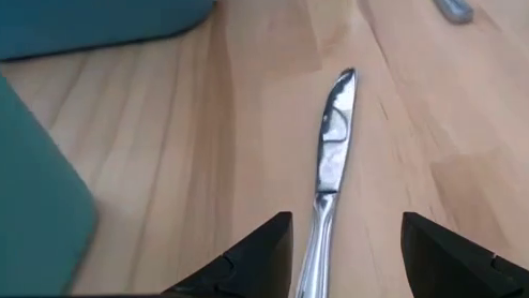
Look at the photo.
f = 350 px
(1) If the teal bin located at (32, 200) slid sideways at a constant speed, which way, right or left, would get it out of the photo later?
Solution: Right
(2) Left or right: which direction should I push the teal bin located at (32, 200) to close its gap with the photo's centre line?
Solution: Right
